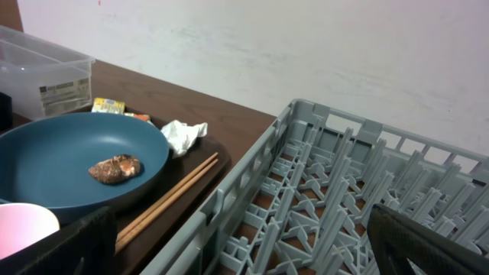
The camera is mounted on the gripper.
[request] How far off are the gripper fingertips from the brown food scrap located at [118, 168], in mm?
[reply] Approximately 281 mm.
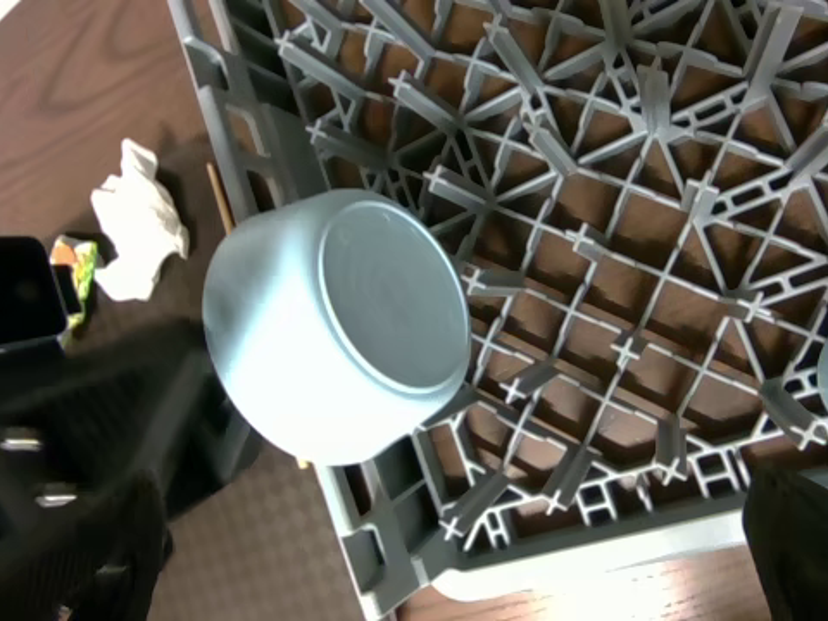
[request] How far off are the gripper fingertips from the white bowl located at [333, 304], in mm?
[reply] Approximately 113 mm.
